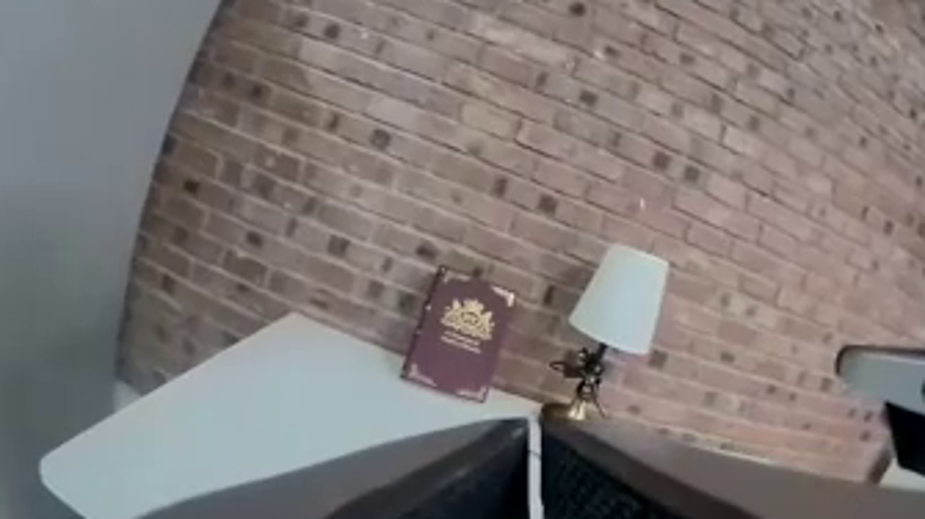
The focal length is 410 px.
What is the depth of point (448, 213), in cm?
82.6
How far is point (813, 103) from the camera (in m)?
0.91
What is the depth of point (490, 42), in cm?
82.0
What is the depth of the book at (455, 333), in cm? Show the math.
Physical span ≈ 15.9 cm
Endpoints: (420, 322), (501, 349)
Apparent span = √((501 - 420)² + (349 - 322)²) = 85 px
Distance from the camera = focal length · physical span / apparent span = 410 · 15.9 / 85 = 76.7 cm
